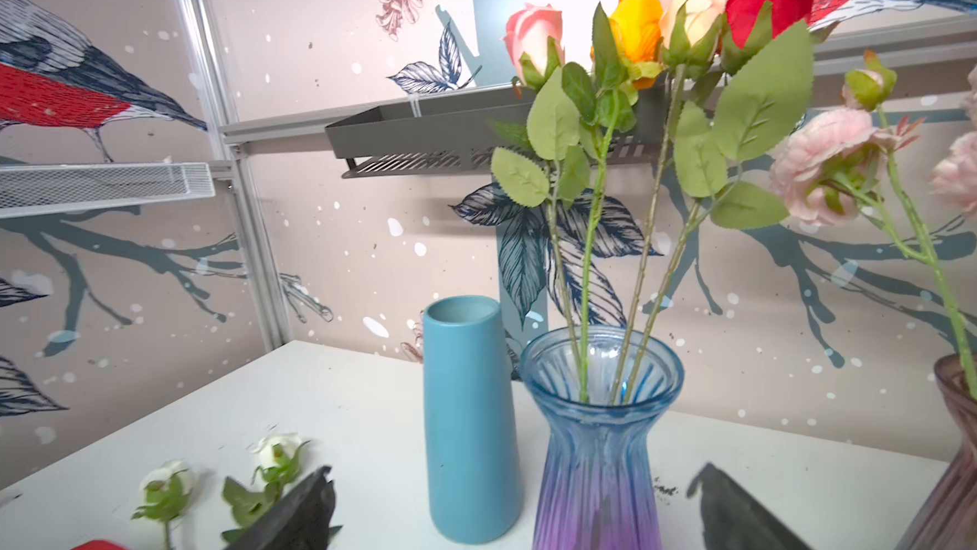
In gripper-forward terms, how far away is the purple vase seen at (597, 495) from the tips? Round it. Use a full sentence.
The fingertips would draw even with the purple vase seen at (597, 495) after a forward move of 8 centimetres.

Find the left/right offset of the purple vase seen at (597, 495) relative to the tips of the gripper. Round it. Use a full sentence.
Laterally, the purple vase seen at (597, 495) lies away from the gripper tips by 5 centimetres right.

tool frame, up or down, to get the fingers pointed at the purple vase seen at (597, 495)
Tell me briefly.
It's down.

